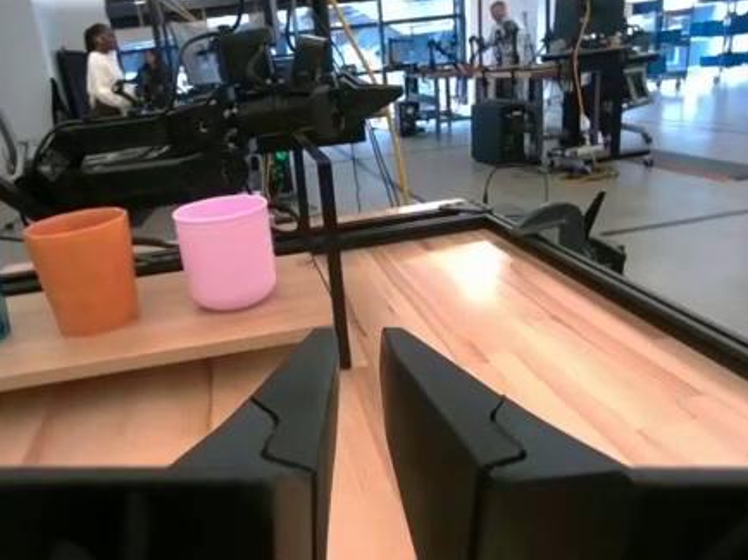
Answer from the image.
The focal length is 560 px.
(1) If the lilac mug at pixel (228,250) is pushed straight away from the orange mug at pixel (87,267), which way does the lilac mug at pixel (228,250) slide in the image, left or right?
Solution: Right.
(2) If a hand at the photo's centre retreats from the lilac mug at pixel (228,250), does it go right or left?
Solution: Right.
